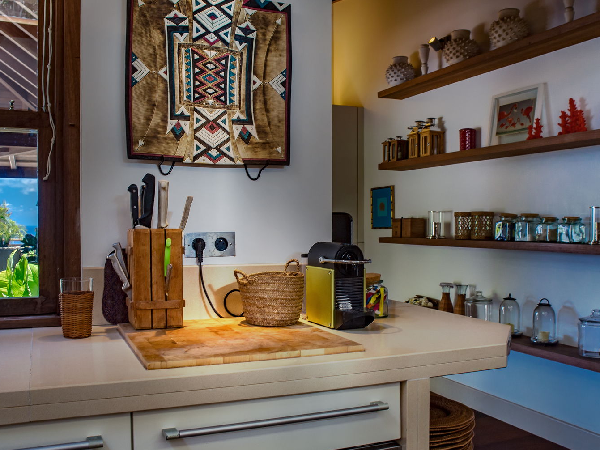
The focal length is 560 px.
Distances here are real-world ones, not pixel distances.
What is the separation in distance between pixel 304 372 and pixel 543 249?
2193 mm

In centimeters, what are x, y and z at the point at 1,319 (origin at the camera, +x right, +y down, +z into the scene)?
(-93, 29, 183)

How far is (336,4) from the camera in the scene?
19.2 feet

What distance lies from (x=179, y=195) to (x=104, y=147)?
0.28 m

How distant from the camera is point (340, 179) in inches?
201

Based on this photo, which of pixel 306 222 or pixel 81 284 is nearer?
pixel 81 284

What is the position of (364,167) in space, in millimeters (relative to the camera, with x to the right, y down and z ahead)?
(605, -541, 5197)

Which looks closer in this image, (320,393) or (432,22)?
(320,393)

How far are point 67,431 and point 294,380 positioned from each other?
465 millimetres

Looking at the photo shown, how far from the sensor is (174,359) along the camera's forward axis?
1.29m

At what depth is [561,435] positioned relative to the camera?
3.18m

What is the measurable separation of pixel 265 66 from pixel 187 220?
64 centimetres

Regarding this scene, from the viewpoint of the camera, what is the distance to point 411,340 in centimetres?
154

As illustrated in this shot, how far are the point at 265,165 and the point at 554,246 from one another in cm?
176

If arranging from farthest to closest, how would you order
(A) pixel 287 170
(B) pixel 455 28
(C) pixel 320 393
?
1. (B) pixel 455 28
2. (A) pixel 287 170
3. (C) pixel 320 393

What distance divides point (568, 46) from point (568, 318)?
1565 millimetres

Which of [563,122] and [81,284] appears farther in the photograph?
[563,122]

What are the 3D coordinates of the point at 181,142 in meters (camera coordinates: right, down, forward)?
(-0.40, -0.29, 1.97)

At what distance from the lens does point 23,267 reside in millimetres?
1895

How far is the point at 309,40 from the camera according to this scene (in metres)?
2.17

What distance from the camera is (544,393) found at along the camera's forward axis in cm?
334

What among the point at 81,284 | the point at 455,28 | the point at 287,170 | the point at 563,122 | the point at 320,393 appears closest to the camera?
the point at 320,393

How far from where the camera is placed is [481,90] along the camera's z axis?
12.4ft
